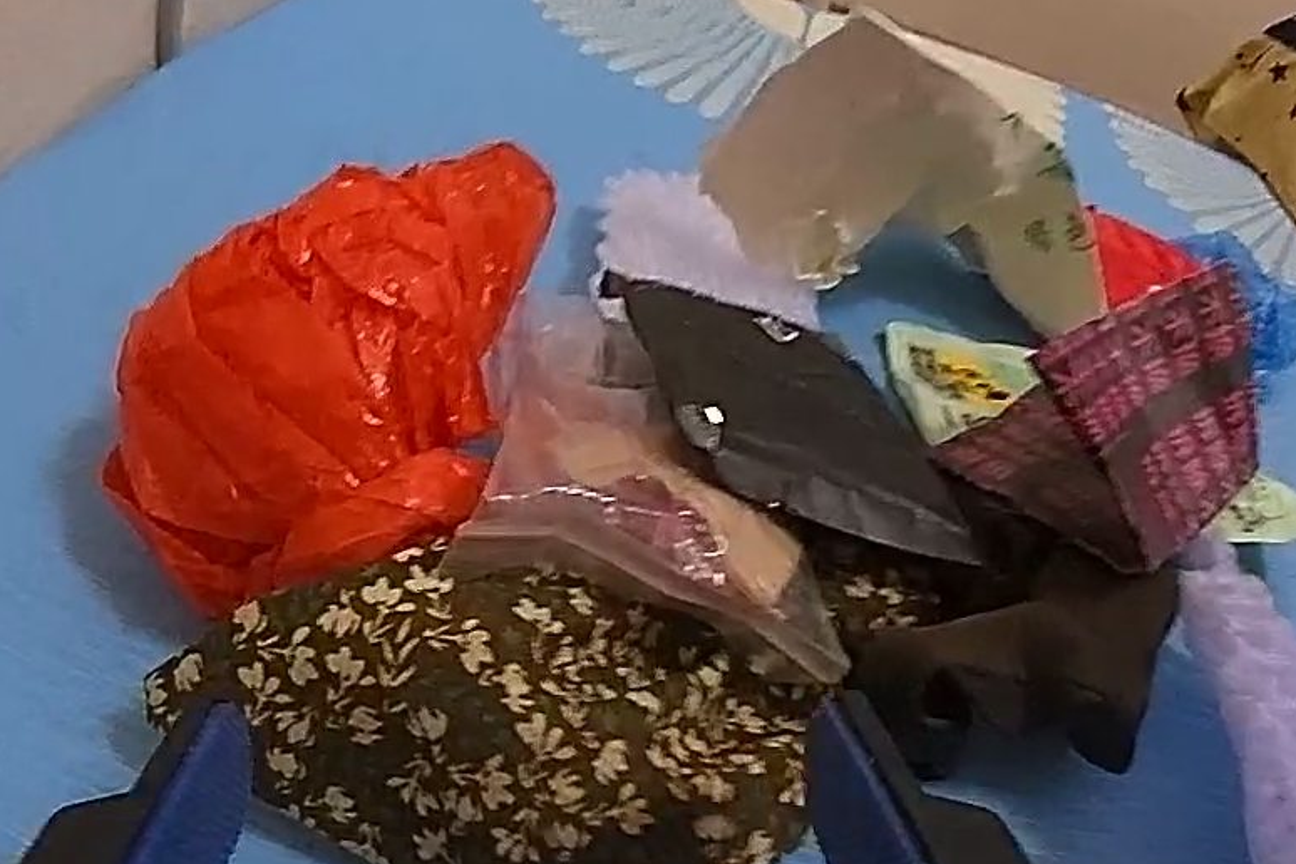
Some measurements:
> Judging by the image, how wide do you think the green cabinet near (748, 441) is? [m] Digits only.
Not found.
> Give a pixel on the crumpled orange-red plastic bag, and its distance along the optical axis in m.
(312, 375), 0.153 meters
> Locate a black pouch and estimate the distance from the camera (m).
(782, 407), 0.180 meters
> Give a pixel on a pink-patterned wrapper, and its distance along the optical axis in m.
(1151, 424), 0.184 meters
